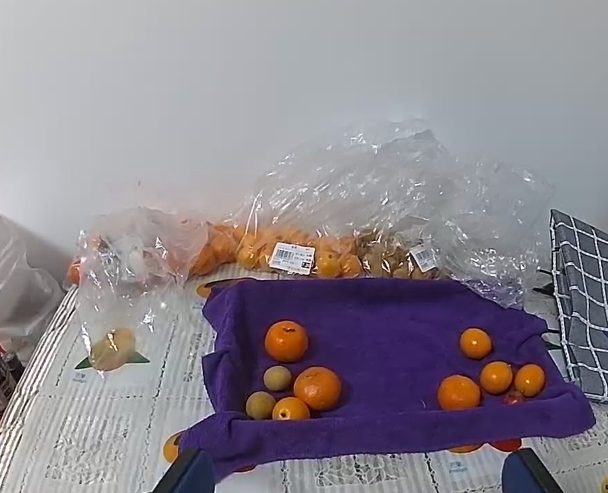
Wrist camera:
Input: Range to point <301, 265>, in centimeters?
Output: 55.5 cm
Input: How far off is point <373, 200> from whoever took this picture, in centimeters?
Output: 58.5 cm
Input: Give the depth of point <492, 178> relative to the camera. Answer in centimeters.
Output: 42.4 cm
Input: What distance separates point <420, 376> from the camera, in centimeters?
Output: 39.7 cm
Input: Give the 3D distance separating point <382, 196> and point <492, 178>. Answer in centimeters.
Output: 18.2 cm
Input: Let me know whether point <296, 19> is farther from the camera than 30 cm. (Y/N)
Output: Y
